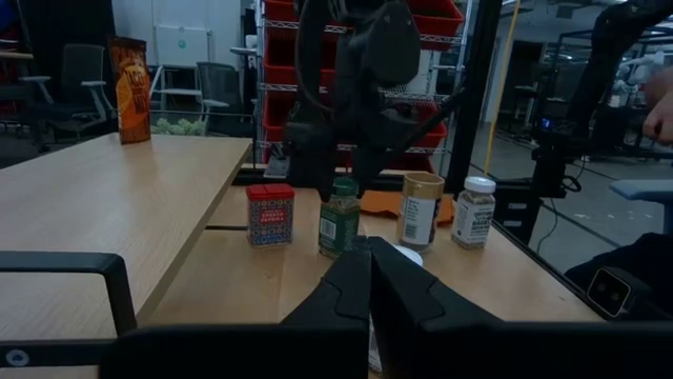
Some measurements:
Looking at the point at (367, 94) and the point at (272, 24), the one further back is the point at (272, 24).
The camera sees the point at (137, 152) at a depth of 15.2 in.
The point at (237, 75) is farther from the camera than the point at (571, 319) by 119.2 in.
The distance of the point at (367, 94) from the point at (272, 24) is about 63.2 in.
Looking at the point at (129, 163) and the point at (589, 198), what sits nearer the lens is the point at (129, 163).
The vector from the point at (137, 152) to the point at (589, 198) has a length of 175.6 in.
